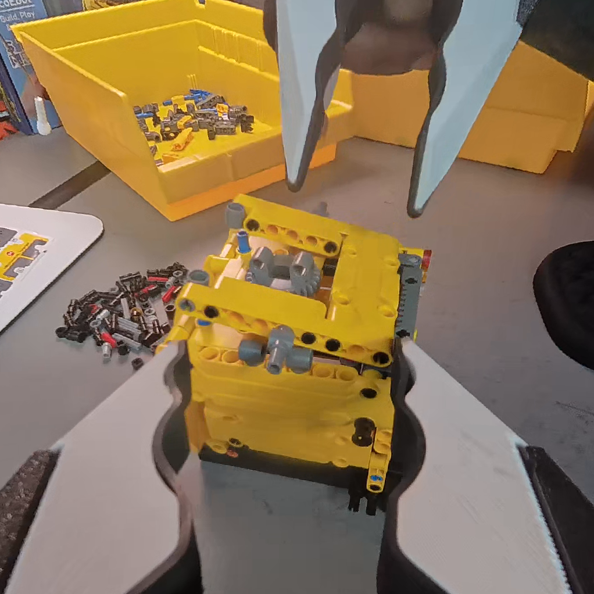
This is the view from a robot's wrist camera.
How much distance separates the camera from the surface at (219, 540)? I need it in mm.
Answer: It's about 201mm away.
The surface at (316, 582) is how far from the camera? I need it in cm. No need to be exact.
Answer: The camera is 18cm from the surface at (316, 582).
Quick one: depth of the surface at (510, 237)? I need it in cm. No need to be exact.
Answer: The camera is 39cm from the surface at (510, 237).
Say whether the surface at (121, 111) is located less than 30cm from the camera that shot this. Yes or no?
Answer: no
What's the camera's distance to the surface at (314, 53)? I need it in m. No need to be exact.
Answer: Maybe 0.18m.
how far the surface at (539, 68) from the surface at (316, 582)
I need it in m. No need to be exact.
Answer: Somewhere around 0.43m.
